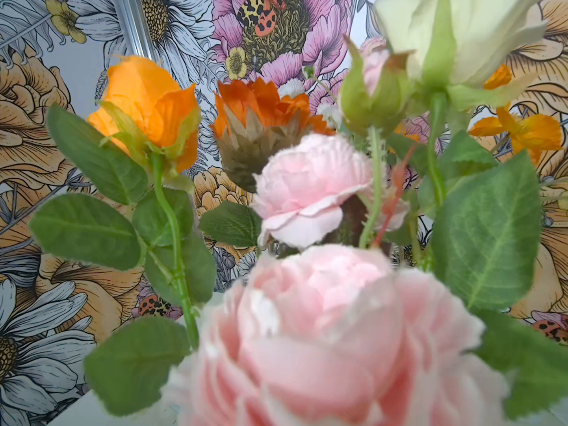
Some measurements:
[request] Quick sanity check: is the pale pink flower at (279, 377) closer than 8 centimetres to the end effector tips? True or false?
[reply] true
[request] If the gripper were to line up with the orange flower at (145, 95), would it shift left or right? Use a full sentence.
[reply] To center on the orange flower at (145, 95), the arm must translate left.
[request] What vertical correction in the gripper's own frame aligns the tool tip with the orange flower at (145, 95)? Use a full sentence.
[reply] The up/down offset of the orange flower at (145, 95) from the tool axis, in gripper coordinates, is 8.0 centimetres up.
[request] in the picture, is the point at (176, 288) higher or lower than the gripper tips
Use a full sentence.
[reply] The point at (176, 288) is higher in the picture.
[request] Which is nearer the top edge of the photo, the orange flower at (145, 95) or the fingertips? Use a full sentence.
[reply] The orange flower at (145, 95) is nearer the top of the photo than the fingertips.
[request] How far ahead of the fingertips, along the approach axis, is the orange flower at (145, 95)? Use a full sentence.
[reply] The gripper's remaining advance to be level with the orange flower at (145, 95) is 10.7 centimetres.
